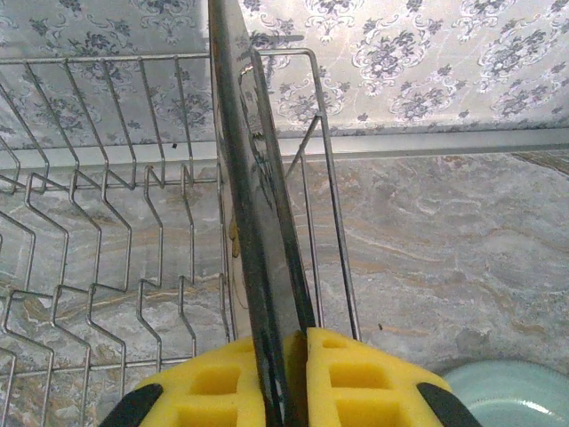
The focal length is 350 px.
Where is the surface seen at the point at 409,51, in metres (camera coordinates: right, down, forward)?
(0.103, -0.136, 0.288)

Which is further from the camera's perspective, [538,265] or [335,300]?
[538,265]

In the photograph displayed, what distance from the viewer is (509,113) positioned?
389 mm

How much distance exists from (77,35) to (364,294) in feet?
0.995

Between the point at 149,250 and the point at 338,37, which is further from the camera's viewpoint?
the point at 149,250

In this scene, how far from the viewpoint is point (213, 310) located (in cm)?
29.7

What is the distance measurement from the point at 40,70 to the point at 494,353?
1.455ft

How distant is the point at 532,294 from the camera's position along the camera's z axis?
32.7cm

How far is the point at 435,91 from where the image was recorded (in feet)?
1.116

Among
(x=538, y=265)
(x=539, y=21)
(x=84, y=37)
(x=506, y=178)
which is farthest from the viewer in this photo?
(x=506, y=178)

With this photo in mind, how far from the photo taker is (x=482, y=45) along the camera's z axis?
0.955ft

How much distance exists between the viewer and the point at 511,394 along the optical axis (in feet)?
0.919

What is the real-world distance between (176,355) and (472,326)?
0.854ft

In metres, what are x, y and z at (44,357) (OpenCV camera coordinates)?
(-0.191, 0.114, 0.273)

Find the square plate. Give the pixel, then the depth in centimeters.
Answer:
(254, 222), 7.7 centimeters

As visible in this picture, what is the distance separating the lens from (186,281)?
0.303m

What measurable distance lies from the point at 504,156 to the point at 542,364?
213mm

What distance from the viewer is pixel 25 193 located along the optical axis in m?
0.319
